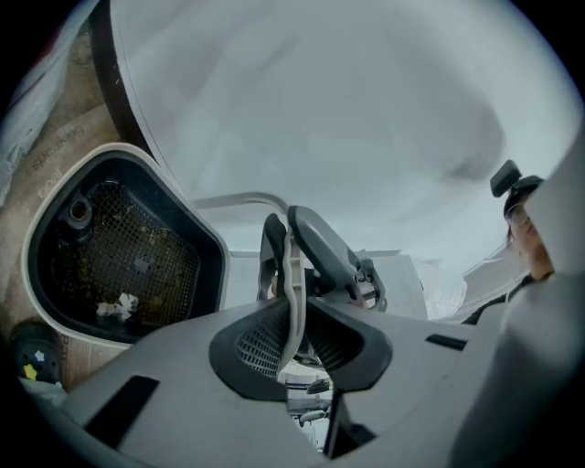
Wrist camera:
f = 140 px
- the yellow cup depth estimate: Not in the image
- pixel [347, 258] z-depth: 119 millimeters
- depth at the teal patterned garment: Not in frame
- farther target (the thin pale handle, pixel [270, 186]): Pixel [270, 186]
